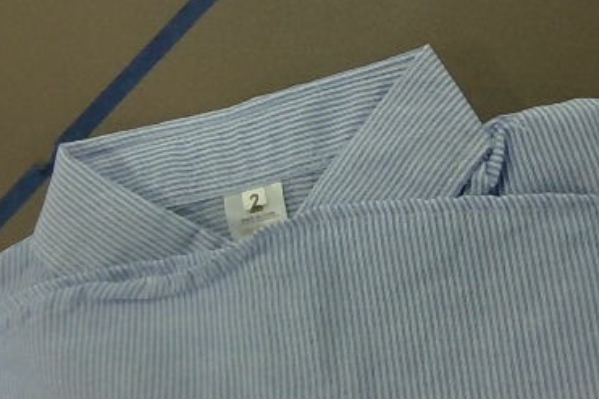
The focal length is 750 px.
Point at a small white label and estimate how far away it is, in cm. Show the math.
Location: (255, 209)
Endpoints: (226, 218), (284, 203)
Size in the image = √((284 − 226)² + (218 − 203)²) = 60 px
Real size ≈ 2.4 cm
Distance from the camera = focal length × real size ÷ size in the image = 750 × 2.4 ÷ 60 = 30.0 cm
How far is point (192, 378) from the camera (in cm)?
28.2
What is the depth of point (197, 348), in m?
0.284
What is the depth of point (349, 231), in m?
0.284
